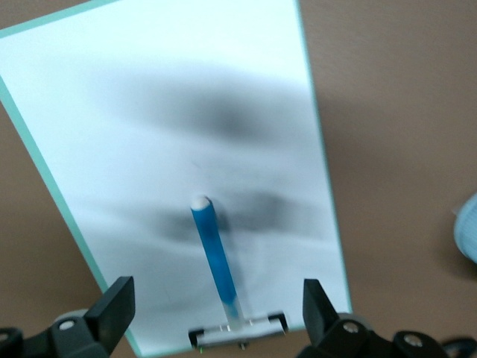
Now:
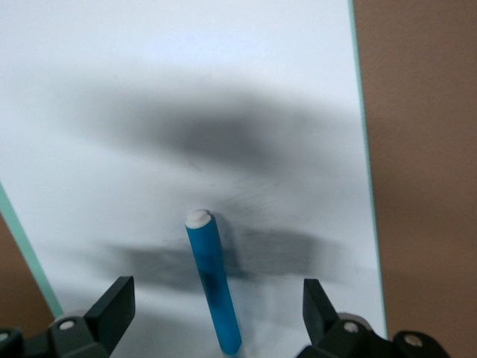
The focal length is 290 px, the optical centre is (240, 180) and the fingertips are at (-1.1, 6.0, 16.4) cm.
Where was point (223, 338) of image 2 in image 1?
[220, 288]
